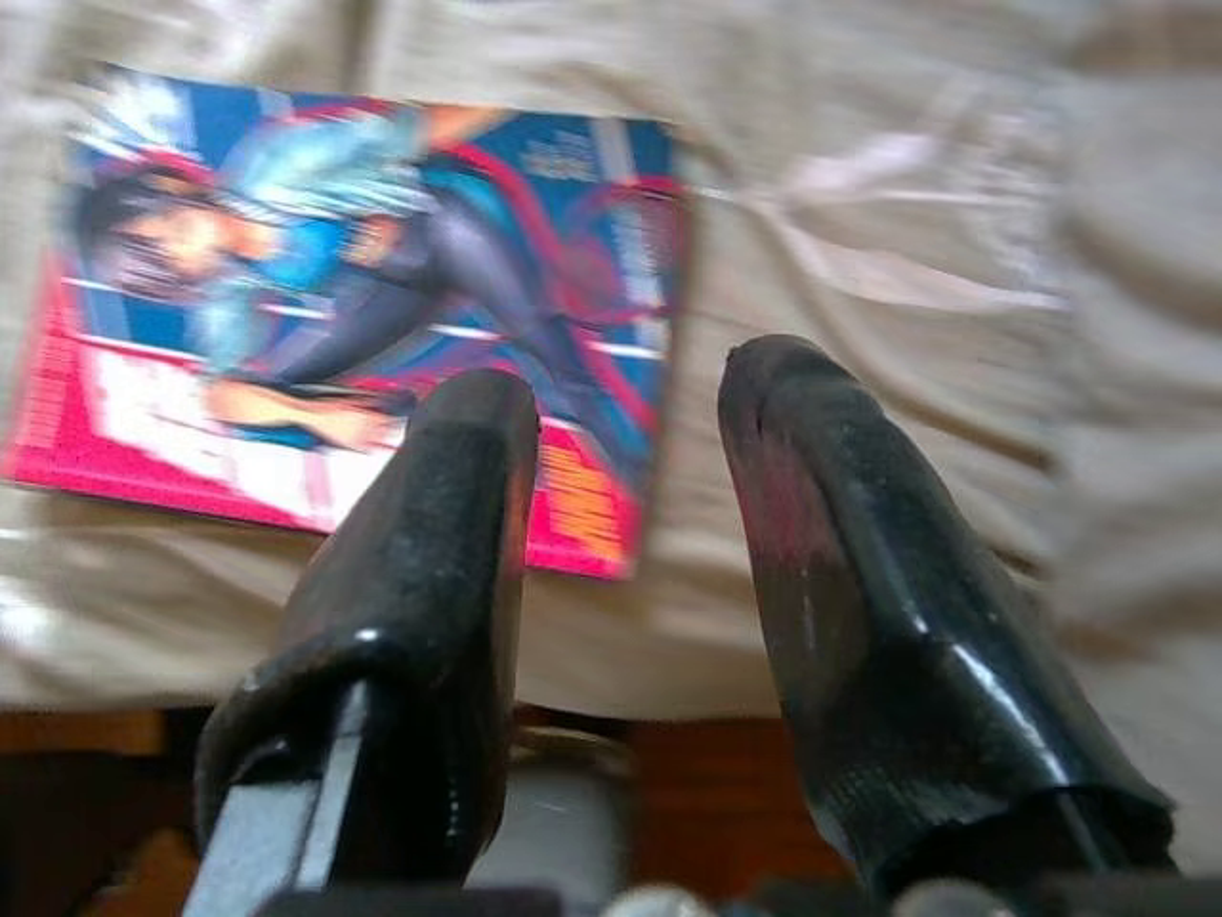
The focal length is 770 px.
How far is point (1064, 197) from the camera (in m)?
0.235
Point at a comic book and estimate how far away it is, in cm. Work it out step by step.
Position in the image: (277, 266)
Edges: (49, 258), (667, 356)
Size in the image = sqrt((667 - 49)**2 + (356 - 258)**2) = 626 px
True size ~ 21.8 cm
Depth = focal length * true size / size in the image = 770 * 21.8 / 626 = 26.8 cm
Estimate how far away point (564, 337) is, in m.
0.252
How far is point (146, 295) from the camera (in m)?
0.263
